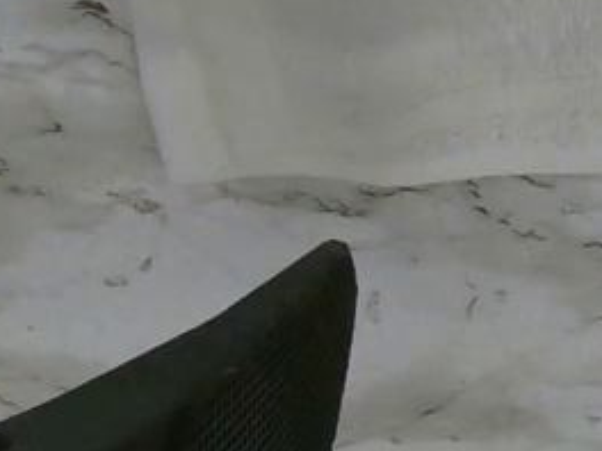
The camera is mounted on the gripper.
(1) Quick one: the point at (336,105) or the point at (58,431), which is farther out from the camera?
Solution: the point at (336,105)
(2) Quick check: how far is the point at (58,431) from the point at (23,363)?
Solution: 6.2 inches
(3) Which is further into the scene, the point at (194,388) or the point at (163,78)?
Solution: the point at (163,78)
